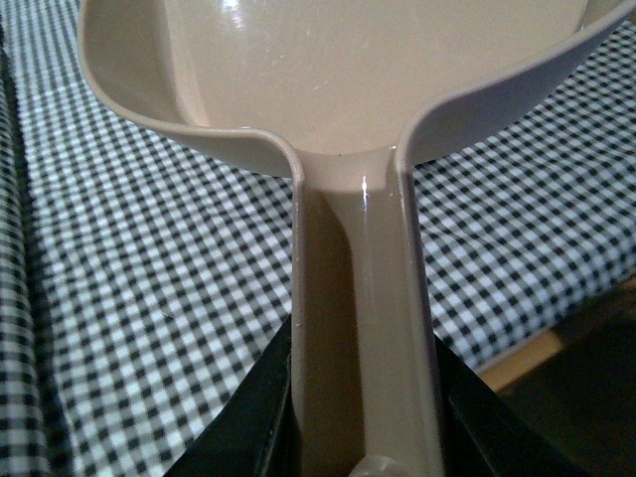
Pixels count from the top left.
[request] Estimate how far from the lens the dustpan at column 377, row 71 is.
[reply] I'd estimate 0.180 m.
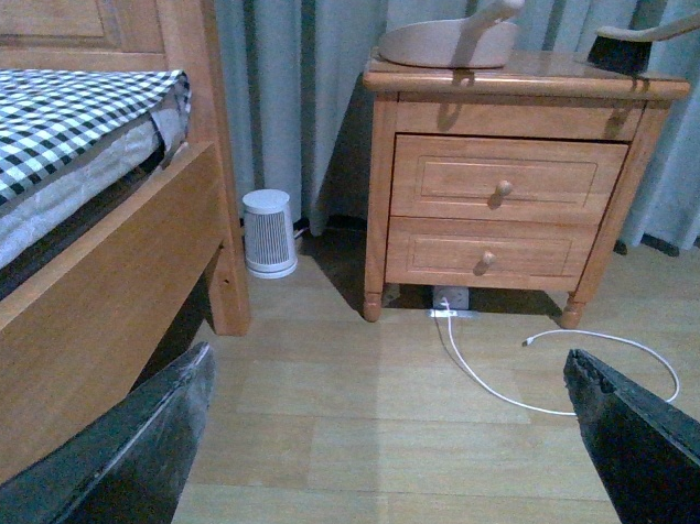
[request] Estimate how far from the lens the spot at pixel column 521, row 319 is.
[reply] I'd estimate 0.929 m.
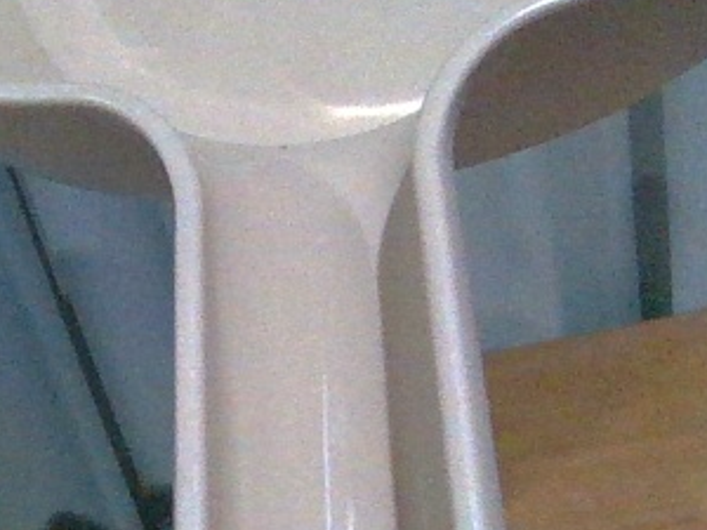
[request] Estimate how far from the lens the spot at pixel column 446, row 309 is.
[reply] I'd estimate 0.088 m.
